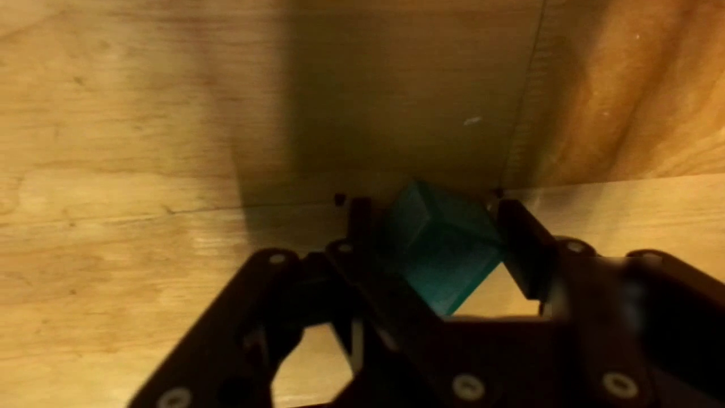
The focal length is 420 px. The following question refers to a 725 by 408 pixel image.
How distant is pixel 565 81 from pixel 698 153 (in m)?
0.074

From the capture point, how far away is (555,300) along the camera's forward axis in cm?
11.1

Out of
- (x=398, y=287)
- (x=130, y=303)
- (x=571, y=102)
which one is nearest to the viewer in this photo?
(x=398, y=287)

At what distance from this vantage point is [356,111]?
13.9cm

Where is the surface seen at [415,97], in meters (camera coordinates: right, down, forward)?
(0.017, -0.036, 0.138)

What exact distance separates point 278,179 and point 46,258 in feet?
0.299

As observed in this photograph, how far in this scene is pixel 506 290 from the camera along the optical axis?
20.0 centimetres

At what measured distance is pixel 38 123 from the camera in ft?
0.415

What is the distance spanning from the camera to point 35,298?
163 millimetres

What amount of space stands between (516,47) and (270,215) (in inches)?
4.07

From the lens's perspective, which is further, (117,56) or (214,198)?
(214,198)

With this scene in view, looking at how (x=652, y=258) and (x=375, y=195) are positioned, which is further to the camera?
(x=375, y=195)

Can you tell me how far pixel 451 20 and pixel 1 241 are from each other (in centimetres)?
17.1

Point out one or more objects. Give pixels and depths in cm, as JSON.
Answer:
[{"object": "green block", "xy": [447, 261], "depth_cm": 14.3}]

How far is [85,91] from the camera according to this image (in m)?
0.123

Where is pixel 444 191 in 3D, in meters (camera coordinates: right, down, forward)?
(0.030, -0.005, 0.157)

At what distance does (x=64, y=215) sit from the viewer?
5.70 inches

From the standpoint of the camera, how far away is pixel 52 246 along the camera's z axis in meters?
0.151
